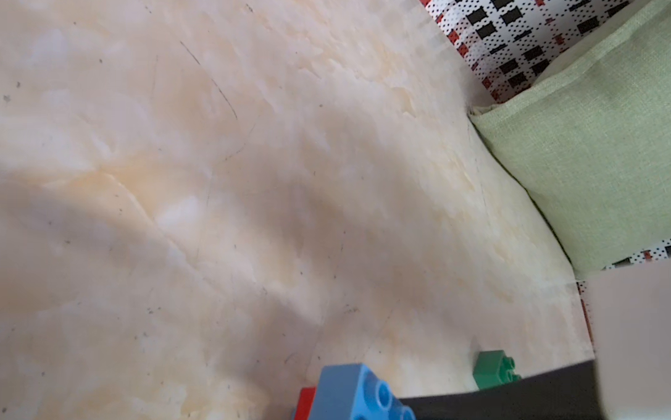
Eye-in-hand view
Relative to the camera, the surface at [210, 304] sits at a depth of 178mm.
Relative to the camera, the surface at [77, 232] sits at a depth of 139mm.
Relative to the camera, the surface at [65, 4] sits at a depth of 160mm.
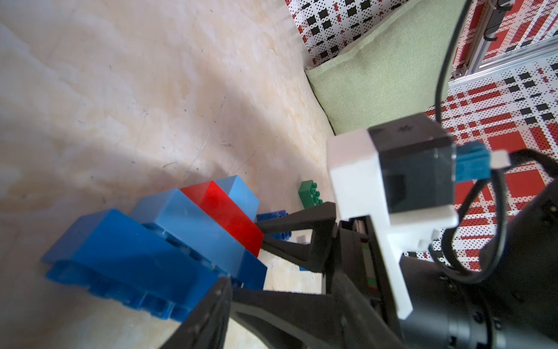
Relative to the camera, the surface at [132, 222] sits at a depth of 82mm.
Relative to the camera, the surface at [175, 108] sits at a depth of 145mm.
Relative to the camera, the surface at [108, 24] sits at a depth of 116mm.
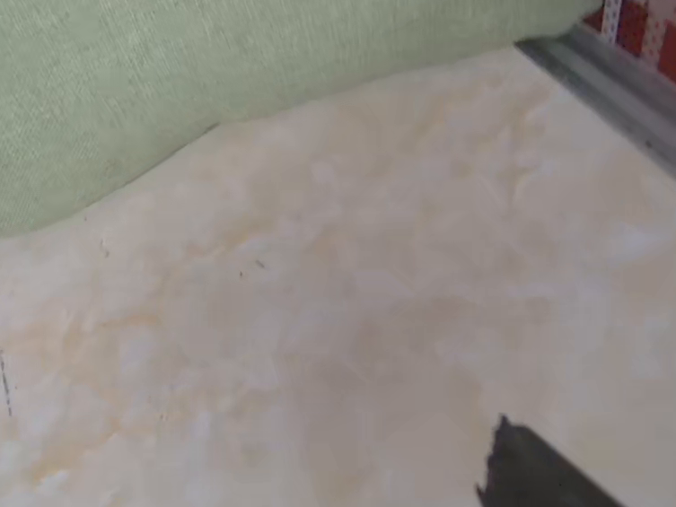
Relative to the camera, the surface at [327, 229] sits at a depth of 346mm.
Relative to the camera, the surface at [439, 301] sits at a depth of 316mm.
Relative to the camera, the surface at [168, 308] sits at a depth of 335mm.
